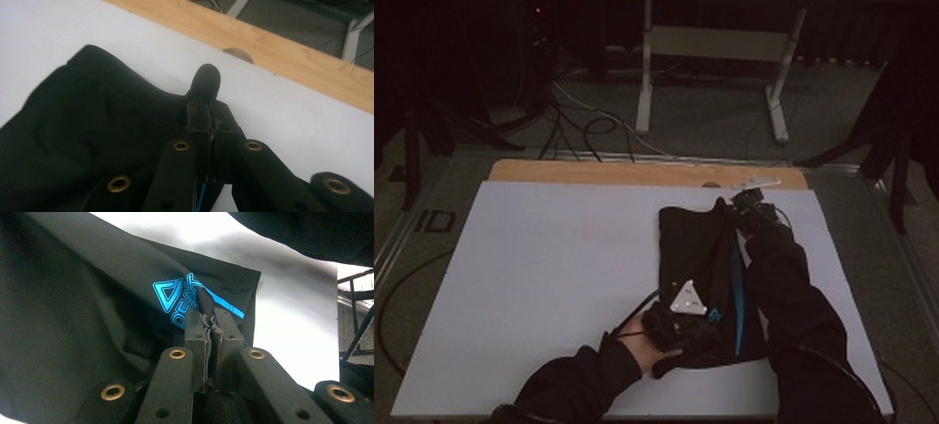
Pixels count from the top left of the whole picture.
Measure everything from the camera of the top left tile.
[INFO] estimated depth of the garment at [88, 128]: 6.6 inches.
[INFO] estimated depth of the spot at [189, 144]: 2.9 inches.
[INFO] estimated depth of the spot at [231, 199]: 5.7 inches.
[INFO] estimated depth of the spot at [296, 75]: 10.1 inches.
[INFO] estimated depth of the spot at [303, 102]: 8.1 inches.
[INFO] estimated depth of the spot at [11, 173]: 5.2 inches.
